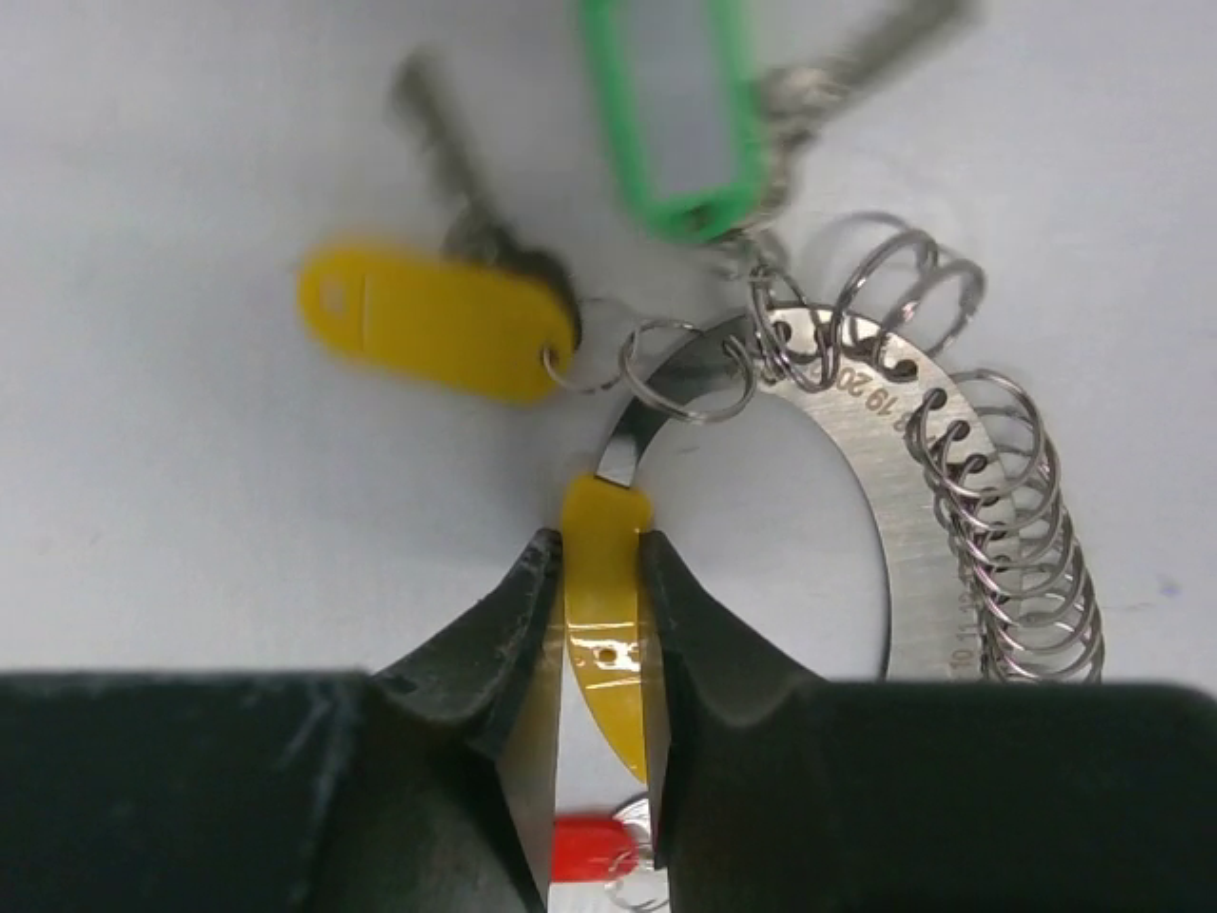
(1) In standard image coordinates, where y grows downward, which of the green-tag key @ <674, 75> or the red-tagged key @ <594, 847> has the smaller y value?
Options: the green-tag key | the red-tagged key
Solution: the green-tag key
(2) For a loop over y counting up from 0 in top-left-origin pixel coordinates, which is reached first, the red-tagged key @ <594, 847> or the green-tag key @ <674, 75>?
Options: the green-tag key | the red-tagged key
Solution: the green-tag key
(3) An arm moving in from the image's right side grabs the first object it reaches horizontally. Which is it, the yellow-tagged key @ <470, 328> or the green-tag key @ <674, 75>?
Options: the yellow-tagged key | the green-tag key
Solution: the green-tag key
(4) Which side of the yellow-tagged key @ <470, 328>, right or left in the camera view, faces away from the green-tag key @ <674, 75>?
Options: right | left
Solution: left
